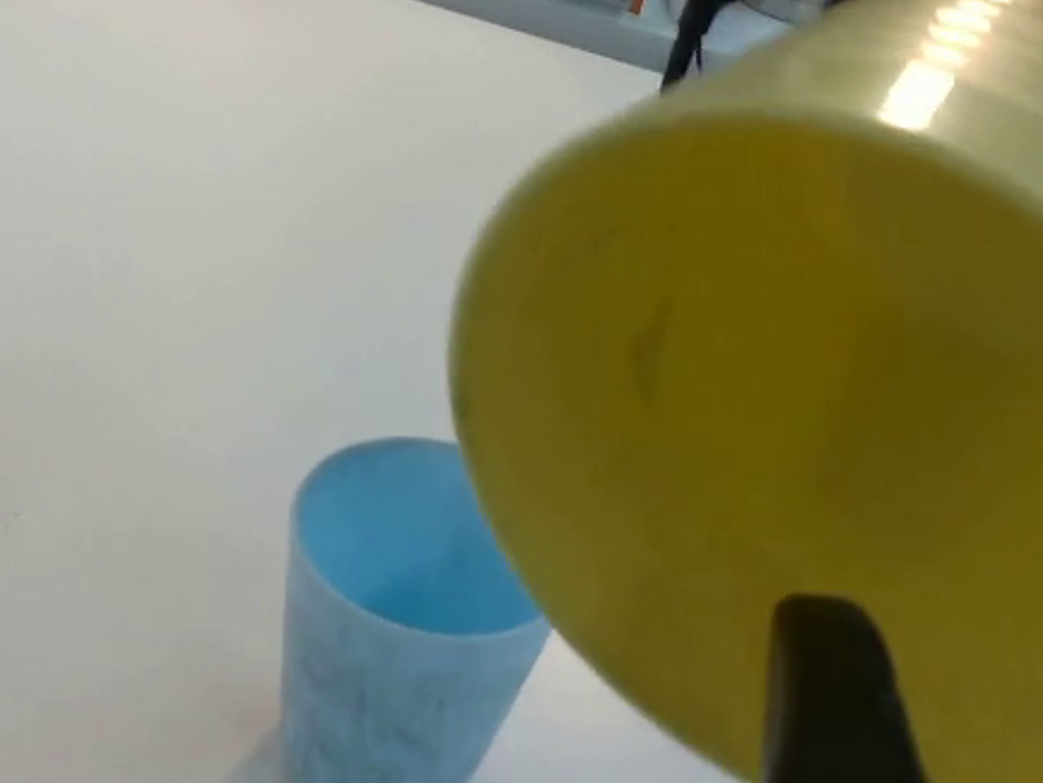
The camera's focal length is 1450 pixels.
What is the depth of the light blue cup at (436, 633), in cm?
42.7
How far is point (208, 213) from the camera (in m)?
0.733
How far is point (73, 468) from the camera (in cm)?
55.0
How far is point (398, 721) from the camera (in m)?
0.416
